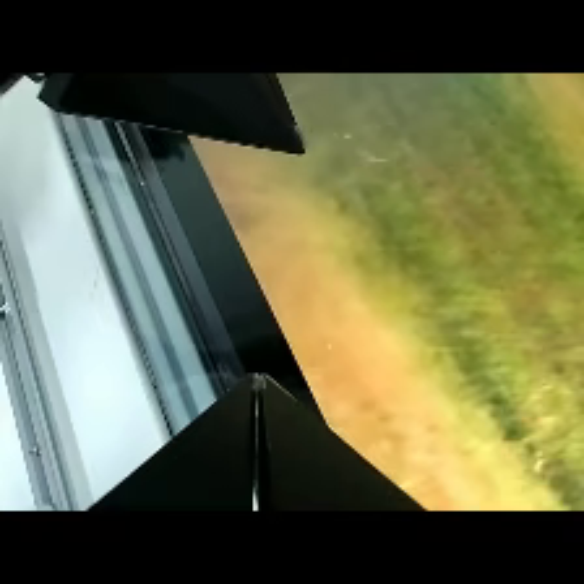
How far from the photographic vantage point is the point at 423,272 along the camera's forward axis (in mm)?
401

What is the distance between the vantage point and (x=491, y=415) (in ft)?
1.17

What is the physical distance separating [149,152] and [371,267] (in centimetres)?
23.9

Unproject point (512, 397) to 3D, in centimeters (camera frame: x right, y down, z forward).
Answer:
(15.5, 4.4, 35.8)

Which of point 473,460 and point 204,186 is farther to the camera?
point 204,186

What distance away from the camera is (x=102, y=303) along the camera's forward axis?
48.6 centimetres

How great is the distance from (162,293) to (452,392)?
0.755ft

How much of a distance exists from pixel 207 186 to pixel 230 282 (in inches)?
3.67

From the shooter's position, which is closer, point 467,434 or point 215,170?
point 467,434

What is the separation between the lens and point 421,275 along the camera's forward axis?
1.315ft

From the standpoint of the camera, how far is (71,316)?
49.2 centimetres

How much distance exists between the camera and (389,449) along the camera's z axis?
14.55 inches

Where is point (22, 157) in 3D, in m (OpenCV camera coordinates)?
(-0.223, -0.160, 0.578)

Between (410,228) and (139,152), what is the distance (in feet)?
0.84

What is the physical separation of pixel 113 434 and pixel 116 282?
0.13 meters

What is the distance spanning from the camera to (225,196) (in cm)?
48.1

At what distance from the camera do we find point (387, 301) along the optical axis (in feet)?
1.32

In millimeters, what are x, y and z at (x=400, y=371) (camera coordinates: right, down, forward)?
(94, 31, 384)

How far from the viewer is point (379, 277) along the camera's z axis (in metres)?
0.41

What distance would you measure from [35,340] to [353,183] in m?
0.28
